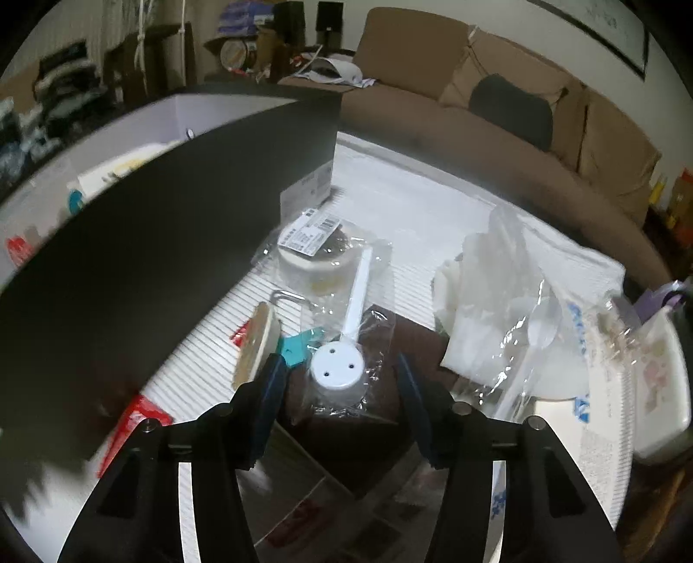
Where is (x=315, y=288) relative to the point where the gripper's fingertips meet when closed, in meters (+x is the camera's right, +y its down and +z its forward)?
(-0.018, -0.035, 0.053)

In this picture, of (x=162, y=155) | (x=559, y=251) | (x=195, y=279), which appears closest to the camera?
(x=162, y=155)

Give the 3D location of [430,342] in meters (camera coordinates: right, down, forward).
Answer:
(0.046, 0.028, 0.129)

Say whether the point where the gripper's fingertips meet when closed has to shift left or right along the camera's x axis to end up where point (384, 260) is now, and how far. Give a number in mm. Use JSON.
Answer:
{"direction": "right", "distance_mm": 28}

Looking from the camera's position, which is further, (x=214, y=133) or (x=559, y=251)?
(x=559, y=251)

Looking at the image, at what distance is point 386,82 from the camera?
1021 millimetres

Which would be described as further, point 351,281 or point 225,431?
point 351,281

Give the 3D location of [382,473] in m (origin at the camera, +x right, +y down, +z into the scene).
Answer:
(0.018, 0.081, 0.094)

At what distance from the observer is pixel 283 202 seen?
0.197 meters

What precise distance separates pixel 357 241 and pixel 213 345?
0.122 metres

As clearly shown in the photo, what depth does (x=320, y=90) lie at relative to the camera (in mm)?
191

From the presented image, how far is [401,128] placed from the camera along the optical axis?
0.699 meters

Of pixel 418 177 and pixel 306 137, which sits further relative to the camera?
pixel 418 177

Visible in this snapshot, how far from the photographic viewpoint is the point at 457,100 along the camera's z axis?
33.93 inches

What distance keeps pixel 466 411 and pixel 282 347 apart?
0.303 ft

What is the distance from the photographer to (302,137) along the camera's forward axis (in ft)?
0.575

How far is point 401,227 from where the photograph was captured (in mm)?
254

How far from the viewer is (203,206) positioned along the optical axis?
12.7cm

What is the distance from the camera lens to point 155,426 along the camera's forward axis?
0.205ft

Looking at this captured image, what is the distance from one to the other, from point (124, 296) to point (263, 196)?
11.2 centimetres

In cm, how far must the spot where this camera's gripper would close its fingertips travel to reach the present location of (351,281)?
4.8

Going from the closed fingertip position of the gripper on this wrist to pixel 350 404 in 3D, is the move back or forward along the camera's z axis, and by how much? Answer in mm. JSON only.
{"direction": "back", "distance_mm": 26}

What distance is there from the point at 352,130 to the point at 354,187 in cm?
60.6

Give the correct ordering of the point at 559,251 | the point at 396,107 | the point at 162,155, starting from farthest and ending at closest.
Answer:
1. the point at 396,107
2. the point at 559,251
3. the point at 162,155

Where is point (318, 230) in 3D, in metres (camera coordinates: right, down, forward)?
(-0.016, -0.040, 0.187)

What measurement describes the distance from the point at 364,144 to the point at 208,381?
364 mm

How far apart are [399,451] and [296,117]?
0.205 metres
